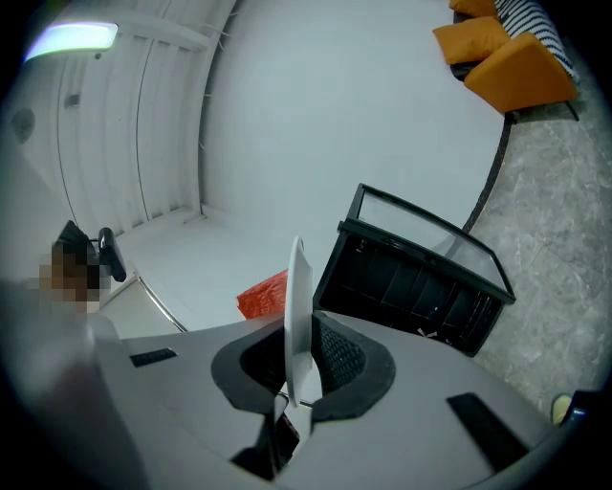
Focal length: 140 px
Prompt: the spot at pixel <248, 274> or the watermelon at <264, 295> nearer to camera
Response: the watermelon at <264, 295>

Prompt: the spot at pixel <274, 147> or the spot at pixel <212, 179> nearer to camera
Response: the spot at pixel <274, 147>

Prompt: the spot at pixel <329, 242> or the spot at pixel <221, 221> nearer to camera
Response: the spot at pixel <329, 242>

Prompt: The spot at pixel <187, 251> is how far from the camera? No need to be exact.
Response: 117 cm

